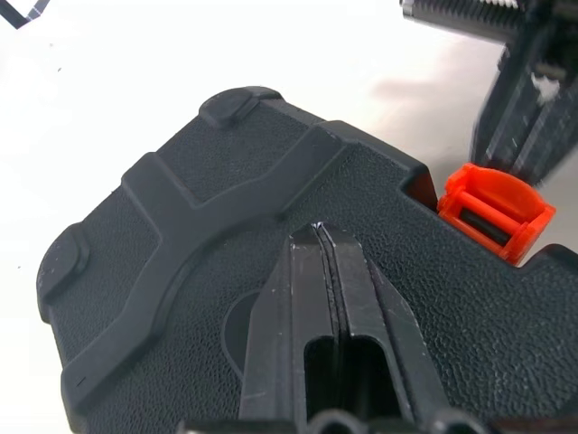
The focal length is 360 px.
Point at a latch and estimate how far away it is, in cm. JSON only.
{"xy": [498, 212], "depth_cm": 10.4}
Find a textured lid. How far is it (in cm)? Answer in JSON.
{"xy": [181, 225], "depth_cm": 12.6}
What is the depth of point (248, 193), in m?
0.122
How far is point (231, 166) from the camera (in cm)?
13.5
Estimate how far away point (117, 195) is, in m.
0.153
